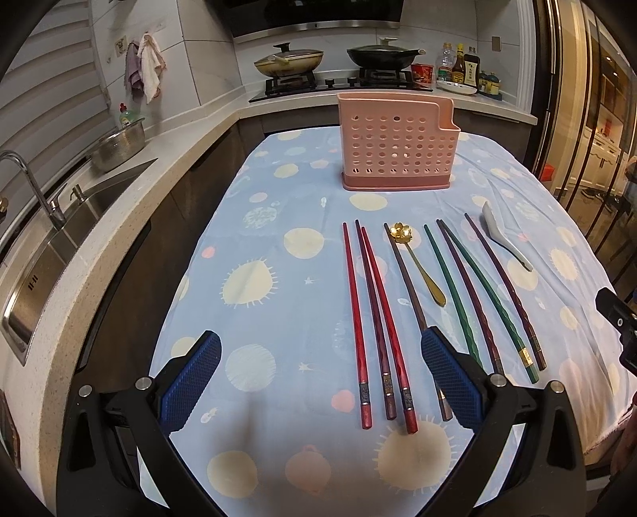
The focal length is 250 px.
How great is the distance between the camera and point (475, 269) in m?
0.242

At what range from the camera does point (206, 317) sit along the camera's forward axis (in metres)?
0.240

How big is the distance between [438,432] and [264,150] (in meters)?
0.601

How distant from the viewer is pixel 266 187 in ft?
1.328

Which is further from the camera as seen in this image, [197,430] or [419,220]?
[419,220]

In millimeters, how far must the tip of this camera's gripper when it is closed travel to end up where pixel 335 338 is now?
93

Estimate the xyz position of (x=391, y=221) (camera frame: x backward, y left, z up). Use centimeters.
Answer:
(-31.2, -9.5, 4.9)

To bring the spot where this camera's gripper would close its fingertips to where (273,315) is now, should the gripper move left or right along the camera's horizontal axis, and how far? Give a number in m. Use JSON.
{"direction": "left", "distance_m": 0.045}

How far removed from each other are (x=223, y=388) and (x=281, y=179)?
1.137ft

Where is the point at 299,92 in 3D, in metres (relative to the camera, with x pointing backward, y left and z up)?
(-0.799, 0.075, 0.648)

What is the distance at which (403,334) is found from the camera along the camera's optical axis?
0.208 metres

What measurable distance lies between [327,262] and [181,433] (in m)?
0.239

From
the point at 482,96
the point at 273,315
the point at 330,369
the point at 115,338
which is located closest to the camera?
the point at 330,369

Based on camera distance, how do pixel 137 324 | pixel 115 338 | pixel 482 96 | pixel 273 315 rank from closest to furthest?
pixel 273 315 < pixel 115 338 < pixel 137 324 < pixel 482 96

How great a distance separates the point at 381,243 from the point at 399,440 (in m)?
0.214

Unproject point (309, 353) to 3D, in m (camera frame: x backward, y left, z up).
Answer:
(-0.207, 0.008, -0.084)

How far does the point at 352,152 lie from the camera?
330 millimetres

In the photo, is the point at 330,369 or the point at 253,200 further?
the point at 253,200

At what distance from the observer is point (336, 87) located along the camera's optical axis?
2.640 feet

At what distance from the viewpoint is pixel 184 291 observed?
0.877 feet

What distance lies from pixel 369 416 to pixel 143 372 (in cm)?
38.7

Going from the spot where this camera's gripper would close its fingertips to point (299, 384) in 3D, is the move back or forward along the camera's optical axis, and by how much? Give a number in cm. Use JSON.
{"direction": "forward", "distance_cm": 5.7}

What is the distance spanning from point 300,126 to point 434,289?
32.02 inches

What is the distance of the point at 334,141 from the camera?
1.685 ft

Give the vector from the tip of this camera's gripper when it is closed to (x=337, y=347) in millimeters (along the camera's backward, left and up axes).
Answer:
(-77, -17, -44)

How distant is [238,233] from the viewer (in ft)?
1.074
